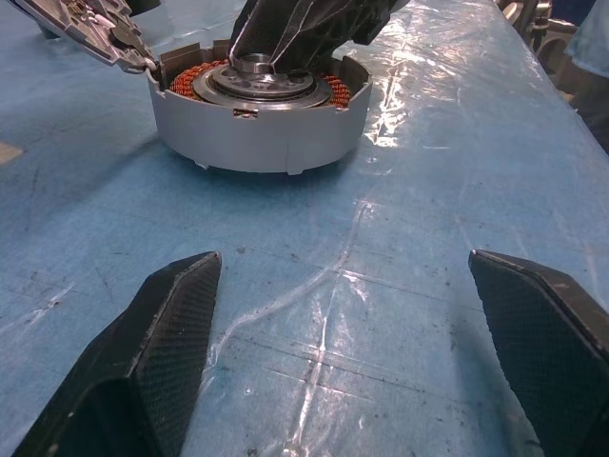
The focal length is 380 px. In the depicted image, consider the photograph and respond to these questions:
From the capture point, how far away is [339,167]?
0.16 metres

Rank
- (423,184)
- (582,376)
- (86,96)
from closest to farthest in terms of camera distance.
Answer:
(582,376)
(423,184)
(86,96)

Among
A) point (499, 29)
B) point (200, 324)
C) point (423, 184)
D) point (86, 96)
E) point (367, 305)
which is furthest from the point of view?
point (499, 29)

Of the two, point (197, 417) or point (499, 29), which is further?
point (499, 29)

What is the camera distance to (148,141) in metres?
0.16

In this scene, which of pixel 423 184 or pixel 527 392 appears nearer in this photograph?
pixel 527 392

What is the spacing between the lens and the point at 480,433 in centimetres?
8.2

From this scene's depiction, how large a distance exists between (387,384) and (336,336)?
0.057 feet

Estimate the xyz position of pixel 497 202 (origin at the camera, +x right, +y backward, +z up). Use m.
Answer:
(0.077, -0.152, 0.012)

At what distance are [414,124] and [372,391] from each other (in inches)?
6.10

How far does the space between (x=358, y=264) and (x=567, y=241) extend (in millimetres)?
83

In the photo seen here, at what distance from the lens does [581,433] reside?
0.06 meters

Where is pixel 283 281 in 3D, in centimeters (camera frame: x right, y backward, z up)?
(-0.7, -11.1, -1.5)

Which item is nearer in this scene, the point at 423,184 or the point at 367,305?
the point at 367,305

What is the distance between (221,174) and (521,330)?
0.11 m

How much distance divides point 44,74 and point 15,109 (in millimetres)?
44

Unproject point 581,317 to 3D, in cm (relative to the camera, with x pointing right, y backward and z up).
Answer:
(4.7, -6.4, -1.5)

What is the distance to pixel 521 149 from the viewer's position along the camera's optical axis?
0.19 meters

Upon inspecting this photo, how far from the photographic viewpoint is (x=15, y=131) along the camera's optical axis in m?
0.16

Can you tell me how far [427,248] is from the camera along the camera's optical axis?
0.13 meters

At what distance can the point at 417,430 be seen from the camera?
0.08 m

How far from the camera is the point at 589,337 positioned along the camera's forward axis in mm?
61

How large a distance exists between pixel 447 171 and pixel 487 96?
0.382 feet
